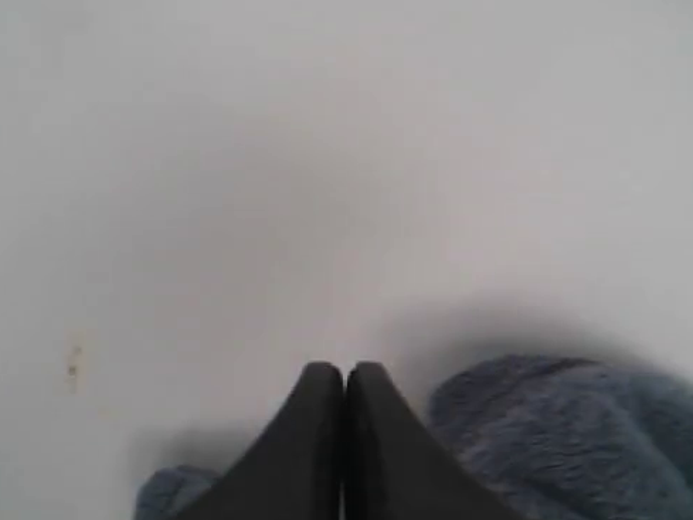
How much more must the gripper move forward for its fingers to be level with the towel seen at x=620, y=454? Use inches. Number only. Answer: 1.7
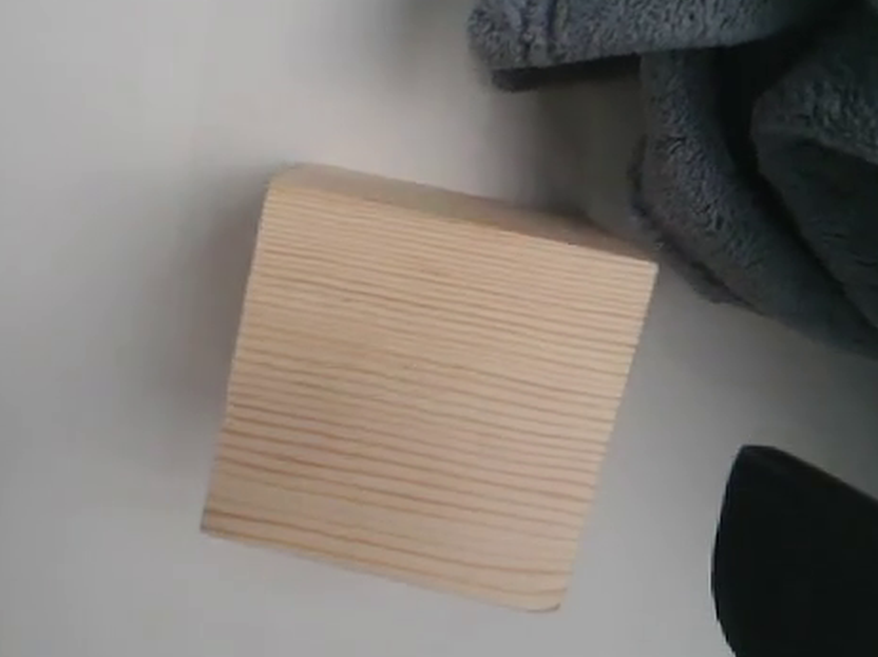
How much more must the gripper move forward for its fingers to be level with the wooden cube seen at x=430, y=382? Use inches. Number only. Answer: 2.7
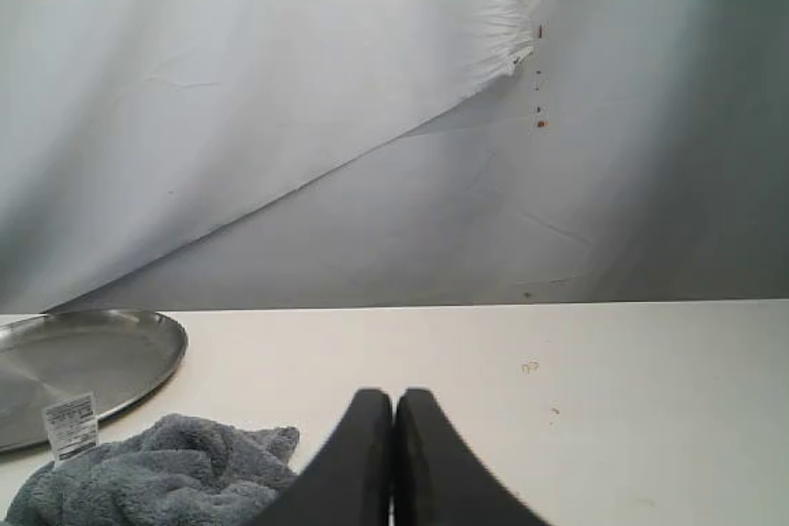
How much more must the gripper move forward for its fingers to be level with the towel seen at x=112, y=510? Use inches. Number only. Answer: 7.5
